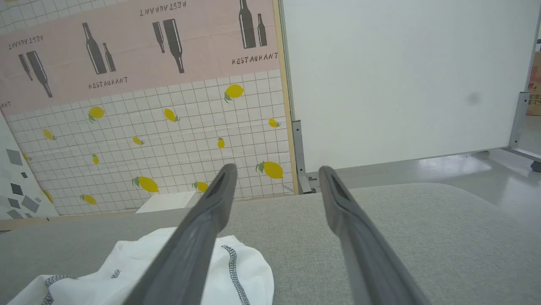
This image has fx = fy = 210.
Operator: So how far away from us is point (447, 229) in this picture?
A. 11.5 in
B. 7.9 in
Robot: A
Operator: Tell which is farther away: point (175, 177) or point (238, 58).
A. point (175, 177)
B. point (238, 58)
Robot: A
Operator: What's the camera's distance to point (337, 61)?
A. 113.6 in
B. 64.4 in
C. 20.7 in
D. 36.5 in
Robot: D
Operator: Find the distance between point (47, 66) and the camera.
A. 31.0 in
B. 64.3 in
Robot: A
